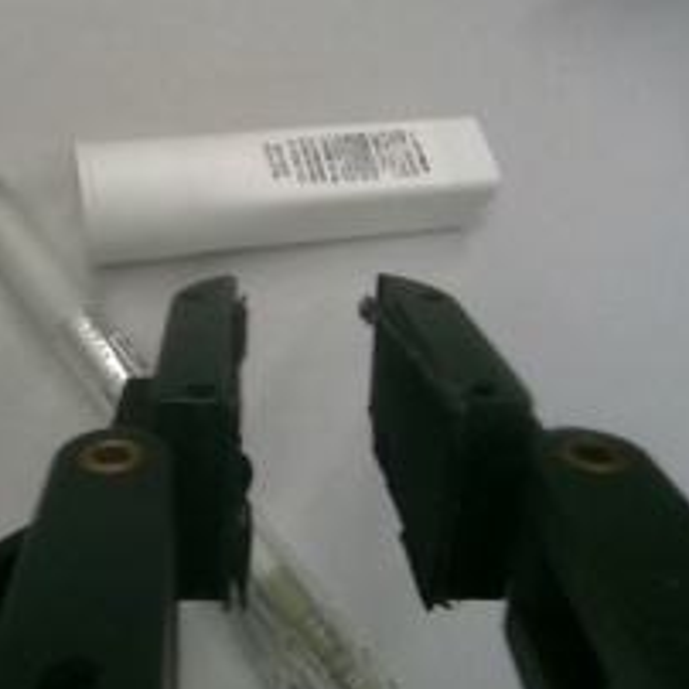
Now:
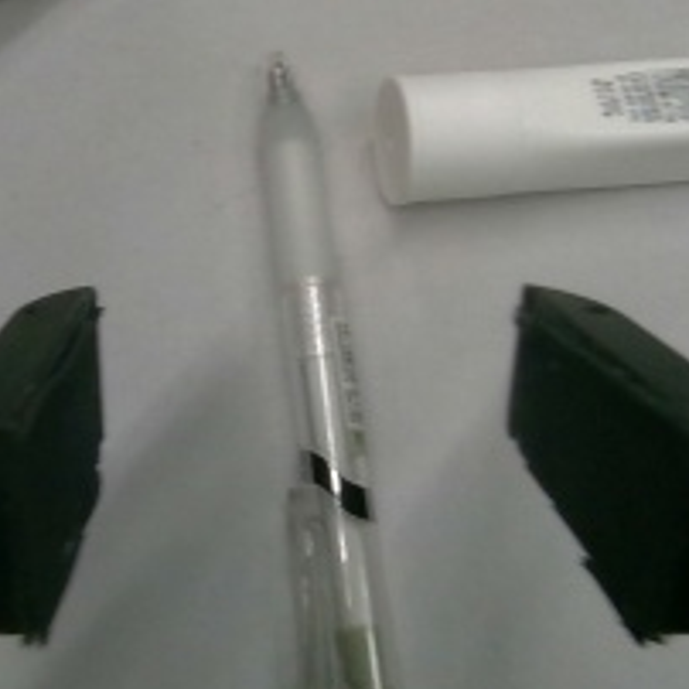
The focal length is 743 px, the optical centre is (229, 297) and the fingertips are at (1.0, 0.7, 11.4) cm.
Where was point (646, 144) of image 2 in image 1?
[315, 203]
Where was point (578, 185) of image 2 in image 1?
[264, 243]
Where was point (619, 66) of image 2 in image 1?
[288, 132]
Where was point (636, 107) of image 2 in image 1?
[303, 169]
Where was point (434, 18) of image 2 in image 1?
[144, 89]
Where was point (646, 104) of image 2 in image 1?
[313, 165]
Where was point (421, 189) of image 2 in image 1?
[105, 252]
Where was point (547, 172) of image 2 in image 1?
[227, 231]
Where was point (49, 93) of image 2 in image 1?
out of view
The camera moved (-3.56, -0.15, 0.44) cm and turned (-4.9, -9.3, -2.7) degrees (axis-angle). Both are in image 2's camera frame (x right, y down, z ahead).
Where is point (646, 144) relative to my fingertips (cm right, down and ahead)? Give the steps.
Same point in image 1: (315, 203)
Lens distortion: small
Without the rotation = (315, 203) rotated by (4.9, 9.3, 2.7) degrees = (449, 140)
Disparity in x = 449 - 646 = -197 px
Pixels from centre = 449 - 229 = 220 px
Depth = (focal length * move right - pixels from centre * move ahead) / disparity = (743 * (-3.56) - 220 * 0.44) / (-197) = (-2645.08 - 96.8) / (-197) = -2741.88 / (-197) = 13.9 cm
Right of the camera = (x - centre x) * depth / focal length = (646 - 229) * 13.9 / 743 = 7.8 cm
Down from the camera = (y - centre y) * depth / focal length = (144 - 297) * 13.9 / 743 = -2.9 cm
From the fingertips = (right, down, depth) - fingertips = (7.8, -2.9, 13.9) - (1.0, 0.7, 11.4) = (6.8, -3.6, 2.5) cm
If I closed now, would that point be between the fingertips? no
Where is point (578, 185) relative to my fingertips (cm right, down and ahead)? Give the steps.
Same point in image 1: (264, 243)
Lens distortion: small
Without the rotation = (264, 243) rotated by (4.9, 9.3, 2.7) degrees = (392, 181)
Disparity in x = 392 - 578 = -186 px
Pixels from centre = 392 - 229 = 163 px
Depth = (focal length * move right - pixels from centre * move ahead) / disparity = (743 * (-3.56) - 163 * 0.44) / (-186) = (-2645.08 - 71.72) / (-186) = -2716.8 / (-186) = 14.6 cm
Right of the camera = (x - centre x) * depth / focal length = (578 - 229) * 14.6 / 743 = 6.9 cm
Down from the camera = (y - centre y) * depth / focal length = (185 - 297) * 14.6 / 743 = -2.2 cm
From the fingertips = (right, down, depth) - fingertips = (6.9, -2.2, 14.6) - (1.0, 0.7, 11.4) = (5.9, -2.9, 3.2) cm
If I closed now, would that point be between the fingertips? no
